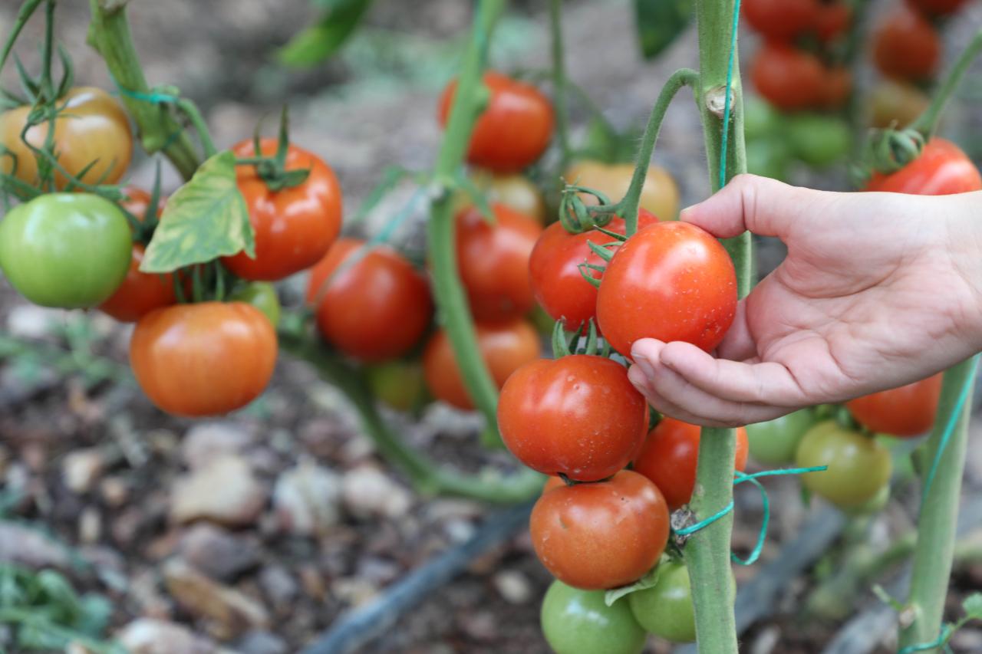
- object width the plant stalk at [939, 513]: 1.8 centimetres
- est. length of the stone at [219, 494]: 6.9 centimetres
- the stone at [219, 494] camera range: 101.3 centimetres
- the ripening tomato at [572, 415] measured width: 6.5 centimetres
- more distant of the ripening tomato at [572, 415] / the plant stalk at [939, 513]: the plant stalk
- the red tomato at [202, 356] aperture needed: 7.2 centimetres
